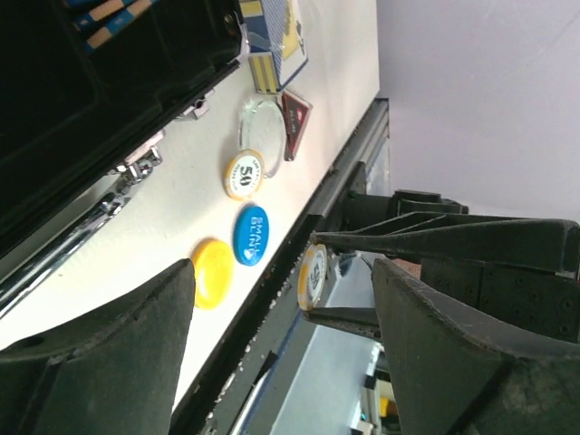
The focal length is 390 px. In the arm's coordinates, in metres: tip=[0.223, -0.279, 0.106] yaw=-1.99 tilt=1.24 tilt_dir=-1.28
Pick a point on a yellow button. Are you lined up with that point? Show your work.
Yellow button: at (212, 256)
Spot straight below the gripper: (97, 237)
Error right in the picture: about 0.088 m
Error up in the picture: about -0.034 m
Picture right, in the arm's axes = (cos(yaw), sin(yaw)) = (cos(-1.99), sin(-1.99)) = (-0.407, -0.913)
Picture up, in the arm's axes = (-sin(yaw), cos(yaw)) = (0.913, -0.407)
Move = error right * picture right + error up * picture up = 0.088 * (-0.407, -0.913) + (-0.034) * (0.913, -0.407) = (-0.067, -0.067) m
New position = tip + move = (0.223, -0.279) + (-0.067, -0.067) = (0.156, -0.346) m
Distance to move = sqrt((-0.067)^2 + (-0.067)^2) = 0.095 m
Lined up (within 0.02 m)? 0.095 >= 0.02, so no
